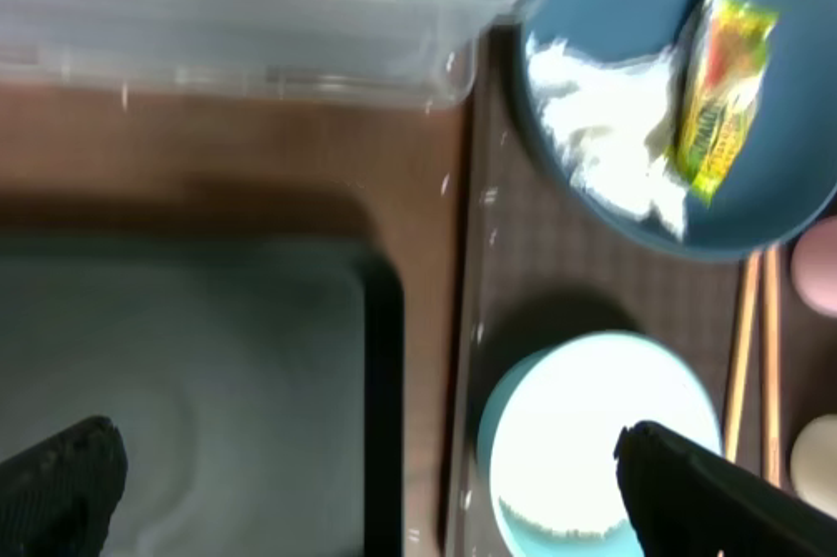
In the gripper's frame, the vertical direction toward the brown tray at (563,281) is down.
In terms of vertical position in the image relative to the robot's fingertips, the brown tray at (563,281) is further up.
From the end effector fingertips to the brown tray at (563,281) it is 236 millimetres.
